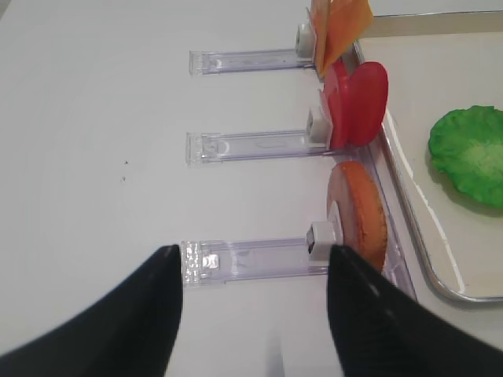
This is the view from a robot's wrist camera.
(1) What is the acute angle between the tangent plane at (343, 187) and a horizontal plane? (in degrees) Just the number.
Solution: 86
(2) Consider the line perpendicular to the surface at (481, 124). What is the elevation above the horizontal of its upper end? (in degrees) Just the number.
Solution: 85
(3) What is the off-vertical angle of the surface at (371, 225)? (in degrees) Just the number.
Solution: 60
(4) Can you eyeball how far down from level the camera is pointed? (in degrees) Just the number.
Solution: 57
